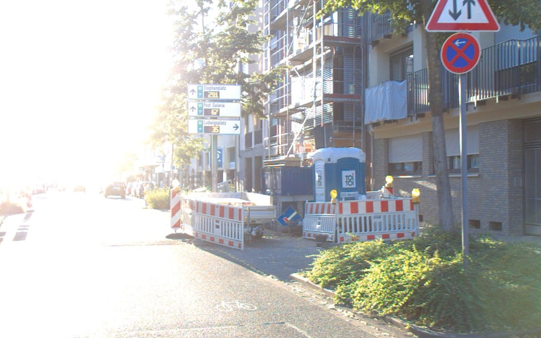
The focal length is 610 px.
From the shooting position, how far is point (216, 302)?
7.88 metres

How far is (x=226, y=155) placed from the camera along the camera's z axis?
45661 mm

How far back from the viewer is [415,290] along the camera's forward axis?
6417mm

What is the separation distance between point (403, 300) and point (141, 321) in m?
2.91

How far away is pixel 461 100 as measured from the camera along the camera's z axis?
58.0 ft

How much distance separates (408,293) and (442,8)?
2.88m

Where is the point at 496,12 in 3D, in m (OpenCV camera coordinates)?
(2.39, -1.58, 6.38)

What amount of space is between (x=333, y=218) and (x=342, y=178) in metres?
1.41

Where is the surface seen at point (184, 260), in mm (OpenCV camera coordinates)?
(-1697, 1729, 12196)

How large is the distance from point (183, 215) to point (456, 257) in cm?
1059

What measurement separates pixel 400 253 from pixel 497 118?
891 cm

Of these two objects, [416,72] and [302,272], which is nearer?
[302,272]

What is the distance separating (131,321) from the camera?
677cm

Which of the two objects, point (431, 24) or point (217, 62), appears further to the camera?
point (217, 62)

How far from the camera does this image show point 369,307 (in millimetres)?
7141

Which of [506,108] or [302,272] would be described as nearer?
[302,272]

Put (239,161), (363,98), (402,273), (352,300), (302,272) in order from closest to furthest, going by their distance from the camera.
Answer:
(402,273), (352,300), (302,272), (363,98), (239,161)

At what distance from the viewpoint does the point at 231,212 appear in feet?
46.0

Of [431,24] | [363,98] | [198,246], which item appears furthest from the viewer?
[363,98]

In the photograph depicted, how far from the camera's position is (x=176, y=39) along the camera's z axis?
2214cm

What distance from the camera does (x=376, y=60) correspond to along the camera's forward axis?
21.8m

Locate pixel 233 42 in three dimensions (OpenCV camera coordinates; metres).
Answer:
(-1.30, -4.29, 21.97)

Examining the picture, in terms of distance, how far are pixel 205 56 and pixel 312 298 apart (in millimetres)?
15430
